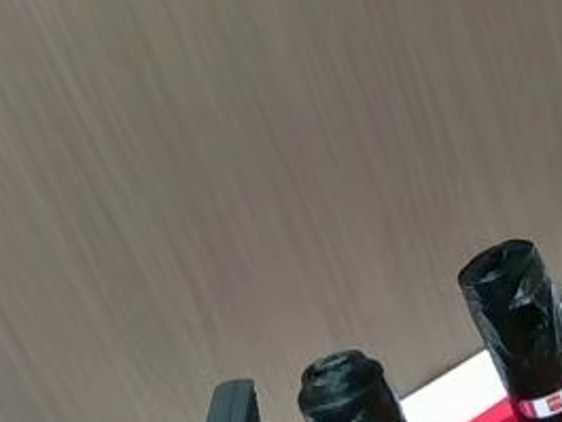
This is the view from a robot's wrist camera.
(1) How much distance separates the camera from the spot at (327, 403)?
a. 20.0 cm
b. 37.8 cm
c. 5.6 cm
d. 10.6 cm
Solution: b
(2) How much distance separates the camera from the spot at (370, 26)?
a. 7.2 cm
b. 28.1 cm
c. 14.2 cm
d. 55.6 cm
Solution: d
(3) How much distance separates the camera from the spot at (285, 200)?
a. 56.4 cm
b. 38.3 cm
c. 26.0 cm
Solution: a
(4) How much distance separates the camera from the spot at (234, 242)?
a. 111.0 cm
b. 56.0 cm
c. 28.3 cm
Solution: b
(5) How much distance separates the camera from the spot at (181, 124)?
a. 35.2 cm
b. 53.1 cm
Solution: b
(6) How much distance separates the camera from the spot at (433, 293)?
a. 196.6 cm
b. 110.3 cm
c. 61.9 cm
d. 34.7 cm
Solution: c
